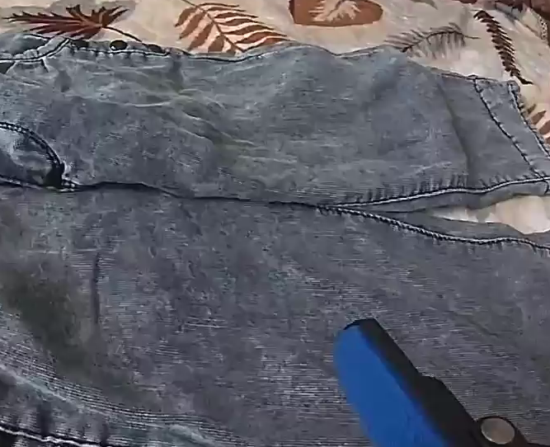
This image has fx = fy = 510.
The point at (178, 373) from the point at (437, 338), distance, in inches? Number only.
6.1
is the point at (42, 430) closer than 3 inches to the camera
Return a boolean.
false
Which is at a greater distance from the camera, the point at (290, 438) or the point at (443, 78)?
point at (443, 78)
Estimate how far from the lens the point at (202, 54) is. (in inches) Number only.
17.0
Give me the range from the camera to the point at (437, 338). (in inches) Number only.
11.3
Give me the range from the camera to the point at (180, 285). (in inches) Number only.
10.3
Camera-to-point at (178, 373) range, in inches? Number only.
8.9
